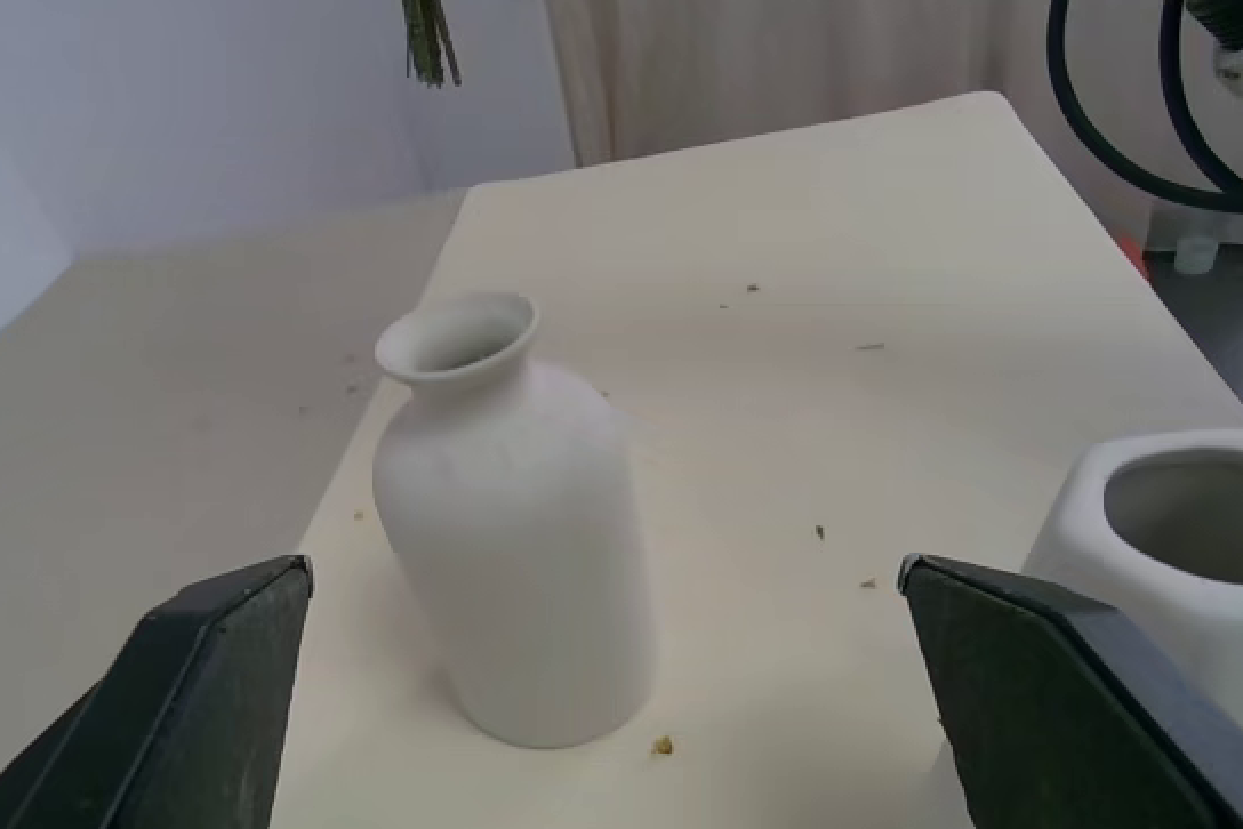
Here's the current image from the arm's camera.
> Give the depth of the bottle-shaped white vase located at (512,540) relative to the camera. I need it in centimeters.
24.7
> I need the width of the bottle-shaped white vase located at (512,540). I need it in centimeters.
7.3
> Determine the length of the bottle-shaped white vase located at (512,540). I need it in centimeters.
15.0
